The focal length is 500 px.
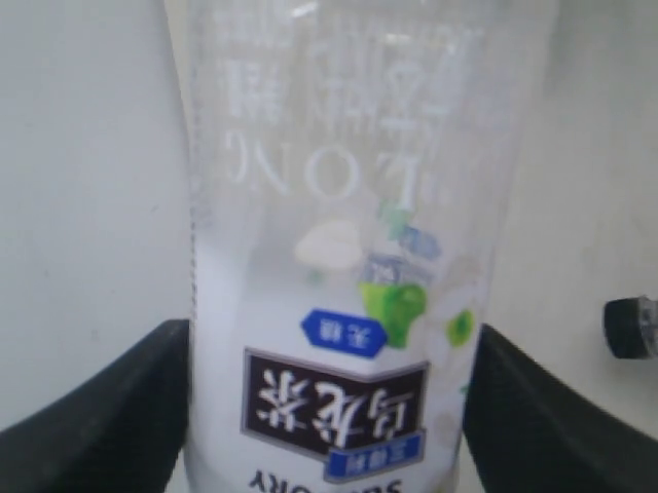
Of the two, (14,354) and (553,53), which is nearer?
(553,53)

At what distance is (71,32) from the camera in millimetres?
364

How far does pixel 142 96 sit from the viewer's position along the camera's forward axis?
0.422 meters

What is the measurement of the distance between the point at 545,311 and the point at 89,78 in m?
0.357

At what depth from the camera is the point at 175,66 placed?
1.381 ft

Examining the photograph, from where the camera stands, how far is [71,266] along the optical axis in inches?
15.11

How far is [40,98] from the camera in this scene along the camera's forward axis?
0.351 metres

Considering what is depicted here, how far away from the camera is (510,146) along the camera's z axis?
27.9 cm

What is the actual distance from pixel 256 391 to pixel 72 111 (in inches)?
14.24

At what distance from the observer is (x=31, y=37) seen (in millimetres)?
341

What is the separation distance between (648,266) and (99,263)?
376mm

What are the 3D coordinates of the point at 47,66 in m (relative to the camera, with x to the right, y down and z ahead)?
(-0.193, -0.109, 0.353)

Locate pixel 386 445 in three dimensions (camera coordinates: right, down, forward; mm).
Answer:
(8, 30, 68)

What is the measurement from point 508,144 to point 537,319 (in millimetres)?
116

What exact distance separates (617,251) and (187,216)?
0.356 meters

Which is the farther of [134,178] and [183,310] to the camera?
[183,310]

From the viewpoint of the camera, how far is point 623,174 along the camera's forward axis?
0.263 m

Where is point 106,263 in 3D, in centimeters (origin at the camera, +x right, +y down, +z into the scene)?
(-17.8, 3.2, 41.1)

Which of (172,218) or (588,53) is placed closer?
(588,53)

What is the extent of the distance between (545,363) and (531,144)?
0.143 m

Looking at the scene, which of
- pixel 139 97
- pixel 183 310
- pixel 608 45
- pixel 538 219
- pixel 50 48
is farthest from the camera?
pixel 183 310

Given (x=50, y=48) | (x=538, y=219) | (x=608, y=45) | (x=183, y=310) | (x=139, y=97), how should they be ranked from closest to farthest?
(x=608, y=45), (x=538, y=219), (x=50, y=48), (x=139, y=97), (x=183, y=310)

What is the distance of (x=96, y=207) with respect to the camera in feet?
1.301
